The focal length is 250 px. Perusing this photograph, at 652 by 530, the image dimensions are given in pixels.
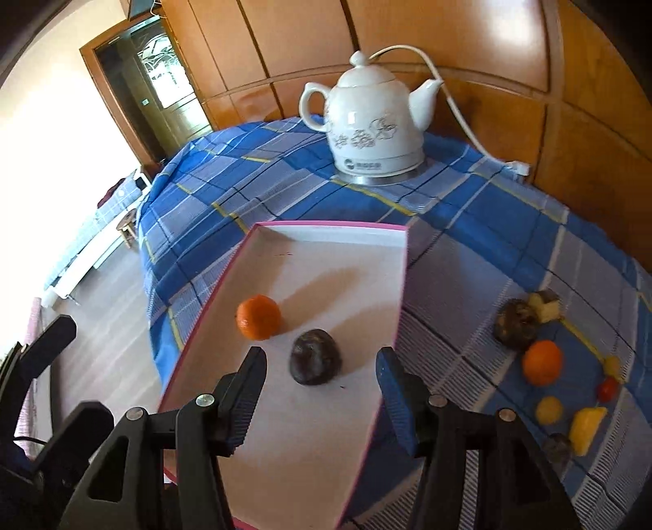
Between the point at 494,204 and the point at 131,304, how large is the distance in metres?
1.750

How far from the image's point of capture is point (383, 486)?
0.451ft

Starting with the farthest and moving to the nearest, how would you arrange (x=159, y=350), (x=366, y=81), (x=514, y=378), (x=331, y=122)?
1. (x=331, y=122)
2. (x=159, y=350)
3. (x=366, y=81)
4. (x=514, y=378)

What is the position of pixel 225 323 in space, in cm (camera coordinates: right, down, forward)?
(-10.5, 4.2, 25.9)

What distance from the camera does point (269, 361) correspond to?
0.221m

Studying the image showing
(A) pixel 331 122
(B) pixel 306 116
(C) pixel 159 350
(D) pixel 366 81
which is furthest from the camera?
(B) pixel 306 116

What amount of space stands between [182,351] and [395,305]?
0.691 ft

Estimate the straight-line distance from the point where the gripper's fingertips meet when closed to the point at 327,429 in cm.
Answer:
8.9

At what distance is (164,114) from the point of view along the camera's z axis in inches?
106.31

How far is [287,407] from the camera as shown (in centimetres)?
19.2

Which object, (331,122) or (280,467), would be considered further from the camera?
(331,122)

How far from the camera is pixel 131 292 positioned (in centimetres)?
131.6

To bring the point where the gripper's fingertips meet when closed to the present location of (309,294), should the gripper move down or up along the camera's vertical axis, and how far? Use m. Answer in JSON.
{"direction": "up", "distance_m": 0.027}

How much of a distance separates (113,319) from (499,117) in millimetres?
1981

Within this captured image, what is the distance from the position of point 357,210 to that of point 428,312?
0.168 m

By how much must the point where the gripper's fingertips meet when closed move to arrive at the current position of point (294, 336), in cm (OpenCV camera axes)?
(-2.5, 1.2, 10.1)

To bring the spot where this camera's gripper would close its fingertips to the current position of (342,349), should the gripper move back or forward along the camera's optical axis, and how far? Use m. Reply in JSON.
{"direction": "forward", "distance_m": 0.083}

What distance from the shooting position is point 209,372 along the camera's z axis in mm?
229

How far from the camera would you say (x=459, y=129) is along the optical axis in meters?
0.342

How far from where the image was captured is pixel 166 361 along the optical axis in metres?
0.264

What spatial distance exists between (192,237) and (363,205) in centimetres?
28.2

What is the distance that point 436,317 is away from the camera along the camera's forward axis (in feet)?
0.684

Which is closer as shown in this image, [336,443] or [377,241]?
[336,443]

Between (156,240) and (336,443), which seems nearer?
(336,443)

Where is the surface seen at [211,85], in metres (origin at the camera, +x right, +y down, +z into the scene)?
(-0.534, -0.972, 0.844)

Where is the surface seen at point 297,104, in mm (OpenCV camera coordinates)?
(-69, -544, 610)

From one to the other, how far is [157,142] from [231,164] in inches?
154.03
